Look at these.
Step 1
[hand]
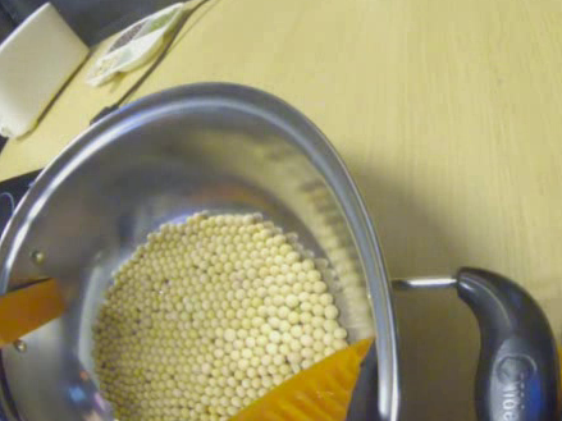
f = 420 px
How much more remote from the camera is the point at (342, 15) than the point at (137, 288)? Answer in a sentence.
The depth gap between the point at (137, 288) and the farther point at (342, 15) is 0.107 m.
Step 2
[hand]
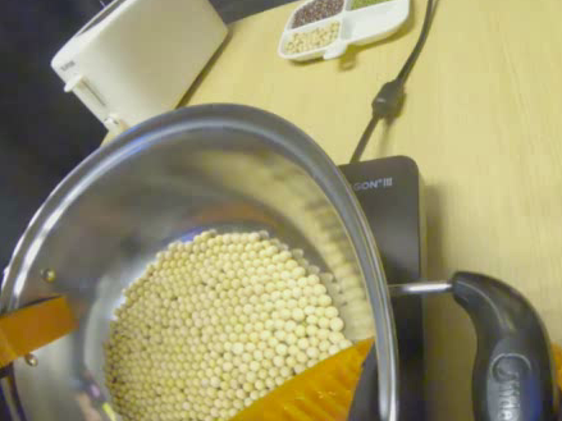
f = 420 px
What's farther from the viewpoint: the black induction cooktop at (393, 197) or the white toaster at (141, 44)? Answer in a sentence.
For the black induction cooktop at (393, 197) versus the white toaster at (141, 44), the deeper object is the white toaster.
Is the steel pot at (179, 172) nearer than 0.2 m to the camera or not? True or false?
False
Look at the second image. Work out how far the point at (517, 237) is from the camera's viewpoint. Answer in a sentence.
The z-distance from the camera to the point at (517, 237) is 0.218 m.
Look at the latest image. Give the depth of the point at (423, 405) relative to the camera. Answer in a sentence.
By my estimate, the point at (423, 405) is 0.155 m from the camera.
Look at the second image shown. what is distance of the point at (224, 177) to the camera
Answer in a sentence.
From the lens, the point at (224, 177) is about 0.230 m away.
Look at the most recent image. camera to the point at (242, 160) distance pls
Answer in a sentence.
Along the camera's viewing axis, the point at (242, 160) is 0.209 m out.
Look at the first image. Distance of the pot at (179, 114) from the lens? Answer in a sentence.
Looking through the camera, the pot at (179, 114) is about 0.208 m away.
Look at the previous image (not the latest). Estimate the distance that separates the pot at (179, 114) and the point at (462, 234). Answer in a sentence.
The vector from the pot at (179, 114) to the point at (462, 234) has a length of 0.163 m.
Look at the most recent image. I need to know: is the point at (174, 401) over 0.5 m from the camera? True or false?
False
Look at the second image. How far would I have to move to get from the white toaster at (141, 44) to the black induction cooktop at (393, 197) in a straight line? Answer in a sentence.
The actual distance between the white toaster at (141, 44) and the black induction cooktop at (393, 197) is close to 0.370 m.
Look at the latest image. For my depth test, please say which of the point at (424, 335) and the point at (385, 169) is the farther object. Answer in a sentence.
Between the point at (424, 335) and the point at (385, 169), the object deeper in the scene is the point at (385, 169).
